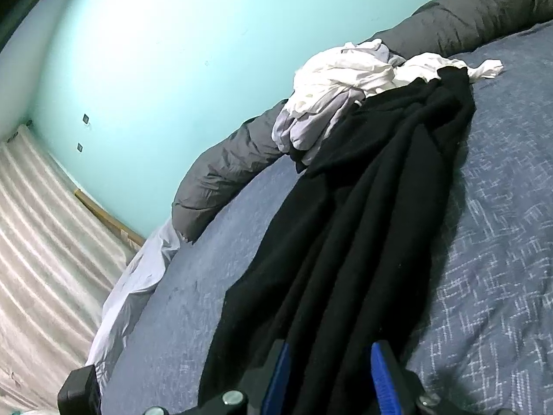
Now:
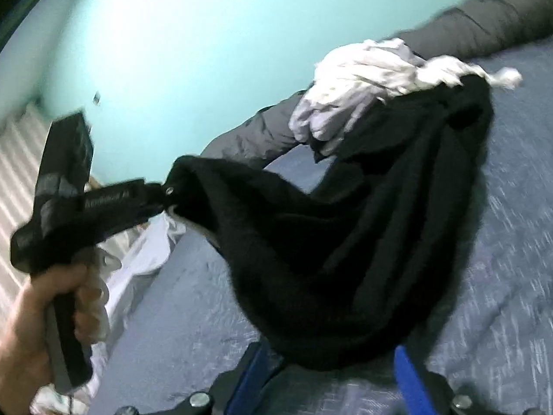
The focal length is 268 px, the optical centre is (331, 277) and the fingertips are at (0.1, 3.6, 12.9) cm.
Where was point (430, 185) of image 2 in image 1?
[398, 192]
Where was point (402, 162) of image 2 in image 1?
[372, 168]
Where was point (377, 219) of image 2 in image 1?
[344, 236]
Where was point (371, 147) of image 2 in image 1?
[340, 156]
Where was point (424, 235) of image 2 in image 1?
[389, 251]
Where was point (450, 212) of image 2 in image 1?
[421, 220]
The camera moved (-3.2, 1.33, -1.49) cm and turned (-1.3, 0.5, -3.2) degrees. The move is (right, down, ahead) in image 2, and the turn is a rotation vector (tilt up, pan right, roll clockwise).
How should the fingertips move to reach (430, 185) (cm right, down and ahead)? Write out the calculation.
Same point in image 1: (398, 192)
Lens distortion: too large to triangulate
Depth ≈ 21.4 cm
Right of the camera ≈ 8.7 cm
Down from the camera ≈ -8.1 cm
Offset = (right, down, depth) - fingertips = (8.7, -8.1, 21.4) - (0.1, 3.6, 12.9) = (8.6, -11.7, 8.5) cm
Would the fingertips close on that exact spot? no
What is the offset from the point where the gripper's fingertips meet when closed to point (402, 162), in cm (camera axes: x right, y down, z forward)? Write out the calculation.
Same point in image 1: (372, 168)
Lens distortion: too large to triangulate
Depth ≈ 25.5 cm
Right of the camera ≈ 7.4 cm
Down from the camera ≈ -12.1 cm
Offset = (right, down, depth) - fingertips = (7.4, -12.1, 25.5) - (0.1, 3.6, 12.9) = (7.3, -15.7, 12.6) cm
Would the fingertips close on that exact spot? no
